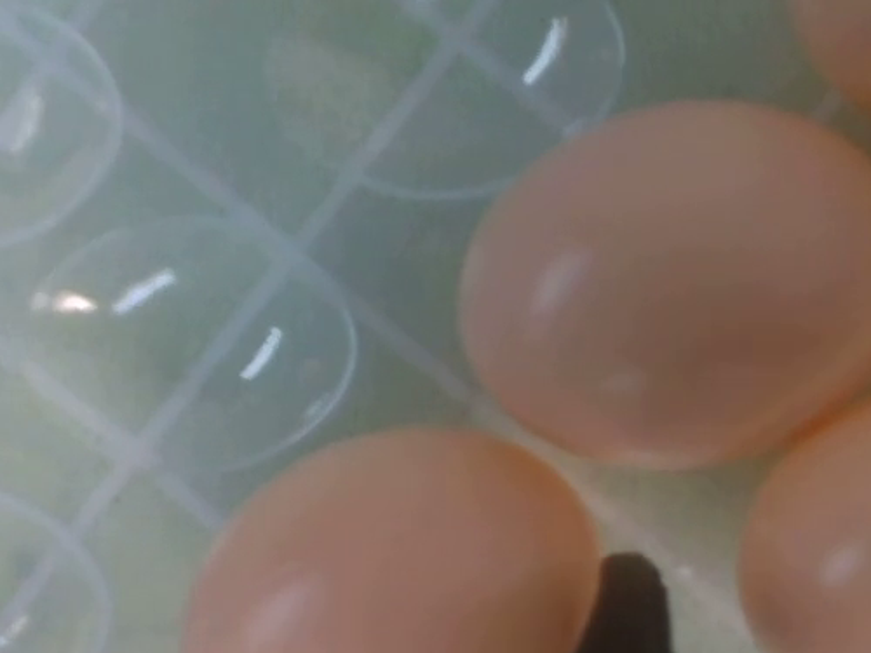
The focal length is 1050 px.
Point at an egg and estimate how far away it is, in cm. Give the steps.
Pixel: (687, 282)
Edges: (685, 103), (685, 465)
Size in pixels = 465 - 103 = 362 px
Actual size ≈ 4.2 cm
Depth = focal length × actual size / size in pixels = 1050 × 4.2 / 362 = 12.2 cm
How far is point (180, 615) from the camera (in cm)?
16.5
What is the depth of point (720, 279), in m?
0.114
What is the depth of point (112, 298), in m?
0.162
